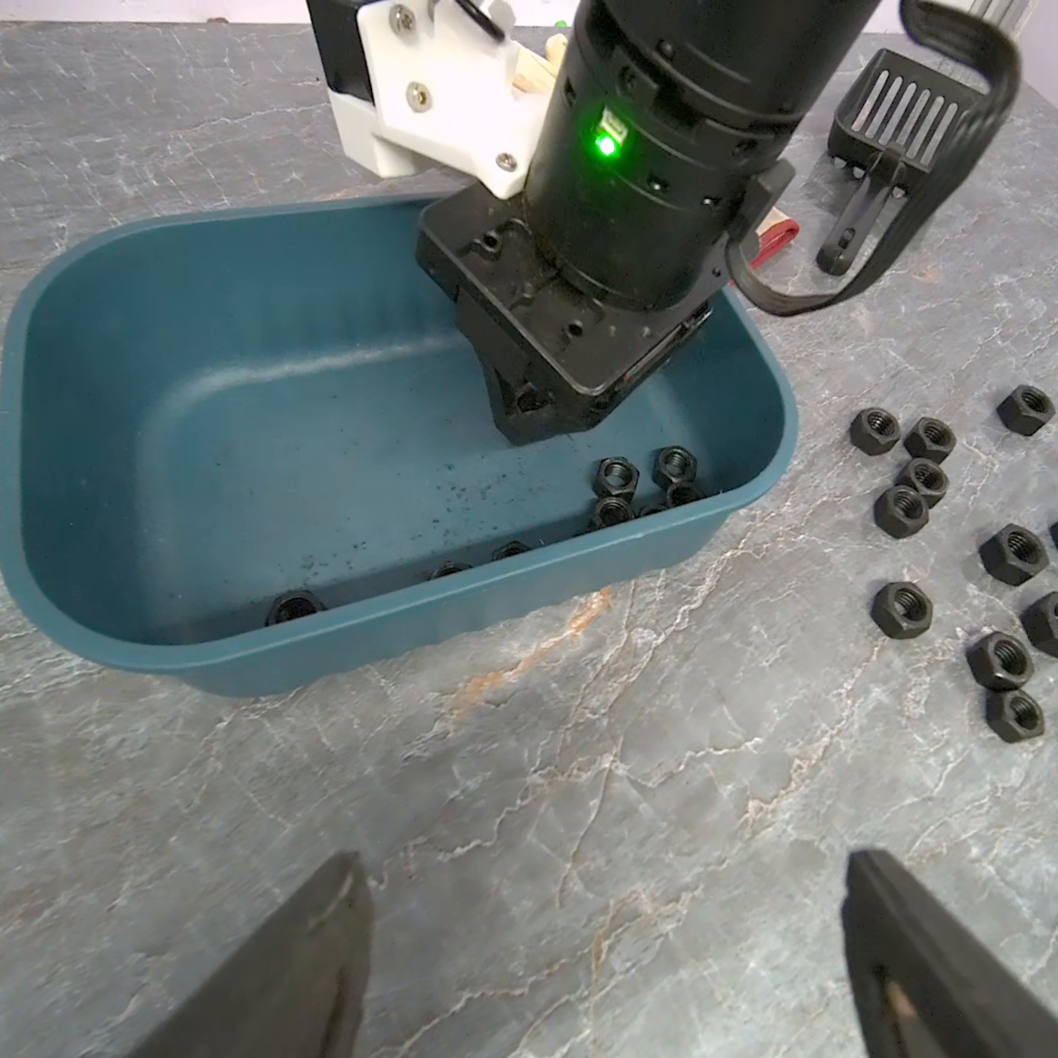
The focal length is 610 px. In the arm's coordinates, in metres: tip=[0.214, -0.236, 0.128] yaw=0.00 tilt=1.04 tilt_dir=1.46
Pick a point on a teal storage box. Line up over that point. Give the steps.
Teal storage box: pixel (250, 440)
Spot straight below the gripper: (531, 916)
Gap right in the picture ≈ -0.126 m
Gap up in the picture ≈ 0.158 m
Picture right, in the arm's axes = (cos(yaw), sin(yaw)) = (cos(0.00), sin(0.00)) = (1.000, 0.000)
Picture up, in the arm's axes = (-sin(yaw), cos(yaw)) = (0.000, 1.000)
Move = gap right * picture right + gap up * picture up = -0.126 * (1.000, 0.000) + 0.158 * (0.000, 1.000) = (-0.126, 0.158) m
Target = tip + move = (0.214, -0.236) + (-0.126, 0.158) = (0.088, -0.078) m
Distance to move = sqrt((-0.126)^2 + 0.158^2) = 0.202 m
Lined up already (within 0.02 m)? 0.202 >= 0.02, so no
